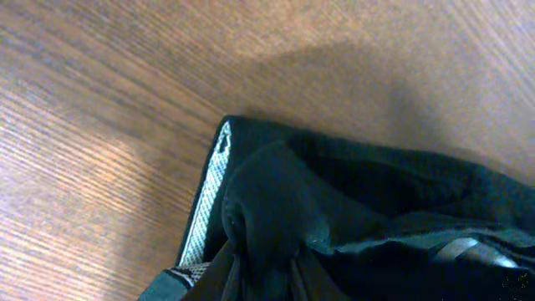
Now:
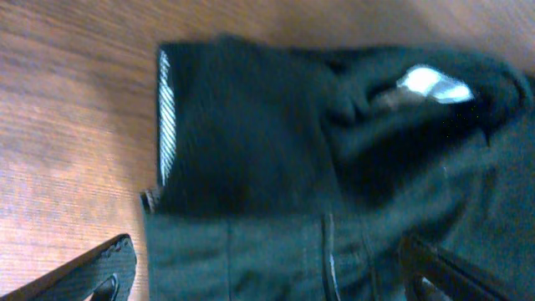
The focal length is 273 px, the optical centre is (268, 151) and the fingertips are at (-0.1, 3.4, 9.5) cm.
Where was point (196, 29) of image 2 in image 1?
[276, 104]
